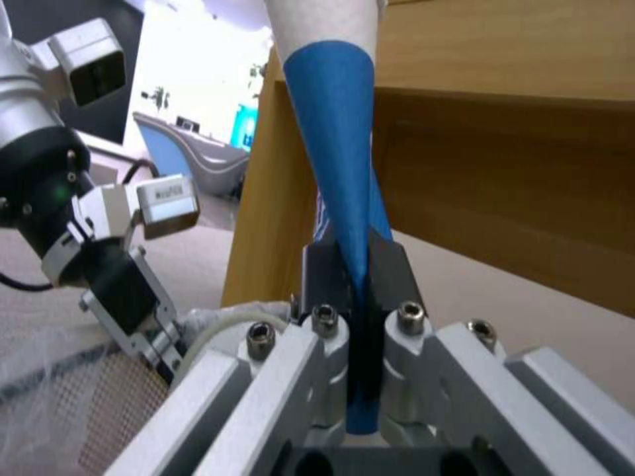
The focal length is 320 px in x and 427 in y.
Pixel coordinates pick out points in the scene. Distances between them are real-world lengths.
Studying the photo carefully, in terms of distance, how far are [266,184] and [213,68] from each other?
223.54 inches

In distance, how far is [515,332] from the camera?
0.85m

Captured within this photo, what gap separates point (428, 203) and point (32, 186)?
66.2 centimetres

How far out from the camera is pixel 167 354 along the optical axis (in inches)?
7.91

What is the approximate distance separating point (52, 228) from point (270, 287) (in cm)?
39.5

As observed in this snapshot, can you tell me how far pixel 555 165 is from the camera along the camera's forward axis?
56.0cm

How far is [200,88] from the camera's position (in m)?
5.53

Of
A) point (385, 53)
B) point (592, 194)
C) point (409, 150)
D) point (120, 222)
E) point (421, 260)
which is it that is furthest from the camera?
point (421, 260)

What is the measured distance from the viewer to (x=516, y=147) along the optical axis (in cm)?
60.0

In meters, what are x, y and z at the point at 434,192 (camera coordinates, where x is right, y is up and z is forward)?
(0.252, 0.071, 0.701)

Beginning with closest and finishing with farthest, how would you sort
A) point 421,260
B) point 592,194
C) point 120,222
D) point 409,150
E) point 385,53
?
point 120,222 → point 385,53 → point 592,194 → point 409,150 → point 421,260

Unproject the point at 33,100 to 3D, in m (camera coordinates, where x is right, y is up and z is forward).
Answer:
(-0.182, 0.065, 0.204)

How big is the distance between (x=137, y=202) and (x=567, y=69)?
1.168 feet

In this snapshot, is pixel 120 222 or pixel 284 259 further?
pixel 284 259

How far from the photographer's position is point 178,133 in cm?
540.1

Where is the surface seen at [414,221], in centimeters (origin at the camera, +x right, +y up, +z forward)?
(21.7, 2.5, 72.8)

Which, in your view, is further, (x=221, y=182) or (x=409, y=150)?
(x=221, y=182)

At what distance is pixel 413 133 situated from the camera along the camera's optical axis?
2.394 feet

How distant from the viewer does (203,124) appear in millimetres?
5601

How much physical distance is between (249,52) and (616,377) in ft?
19.10

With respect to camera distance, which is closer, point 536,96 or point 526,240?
point 536,96

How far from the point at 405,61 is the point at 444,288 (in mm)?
715

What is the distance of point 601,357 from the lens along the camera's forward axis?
0.74m
